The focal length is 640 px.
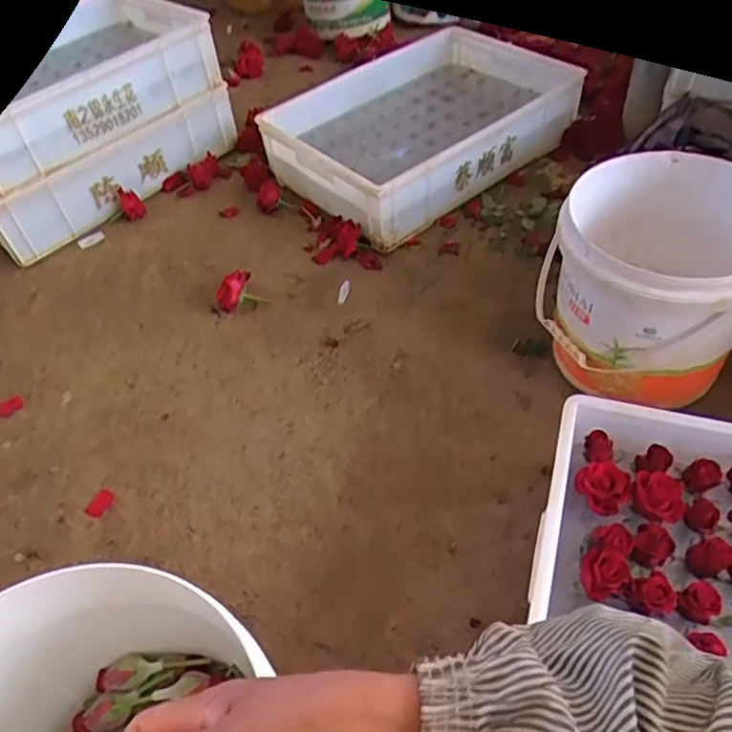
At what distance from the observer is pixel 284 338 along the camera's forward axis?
1197mm

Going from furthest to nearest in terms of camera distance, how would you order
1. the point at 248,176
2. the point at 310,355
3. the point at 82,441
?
the point at 248,176
the point at 310,355
the point at 82,441

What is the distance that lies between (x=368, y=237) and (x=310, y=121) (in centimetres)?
32.1

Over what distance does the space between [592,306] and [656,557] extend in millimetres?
335

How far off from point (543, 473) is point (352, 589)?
1.063 ft

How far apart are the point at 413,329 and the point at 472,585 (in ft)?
1.551

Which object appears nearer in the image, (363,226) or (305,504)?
(305,504)

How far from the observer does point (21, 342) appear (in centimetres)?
121.0

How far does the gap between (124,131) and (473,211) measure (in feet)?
2.480

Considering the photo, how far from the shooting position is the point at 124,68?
51.17 inches

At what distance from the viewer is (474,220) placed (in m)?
1.320

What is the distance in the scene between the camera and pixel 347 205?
4.217 feet

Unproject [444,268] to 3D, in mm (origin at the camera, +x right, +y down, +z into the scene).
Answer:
(151, -187, 1224)

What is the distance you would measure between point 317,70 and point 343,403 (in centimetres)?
115.0

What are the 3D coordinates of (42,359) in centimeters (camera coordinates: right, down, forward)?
(-59.9, -1.1, 118.4)

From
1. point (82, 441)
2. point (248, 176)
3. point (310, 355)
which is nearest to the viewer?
point (82, 441)

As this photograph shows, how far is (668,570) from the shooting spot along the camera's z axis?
740mm

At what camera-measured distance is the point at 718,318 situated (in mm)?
816

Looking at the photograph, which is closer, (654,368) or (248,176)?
(654,368)

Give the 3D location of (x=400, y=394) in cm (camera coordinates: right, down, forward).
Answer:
(5.8, 4.7, 106.1)

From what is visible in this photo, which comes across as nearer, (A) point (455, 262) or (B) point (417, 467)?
(B) point (417, 467)

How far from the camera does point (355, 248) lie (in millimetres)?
1296

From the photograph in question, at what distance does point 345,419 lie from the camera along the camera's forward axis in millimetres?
1046
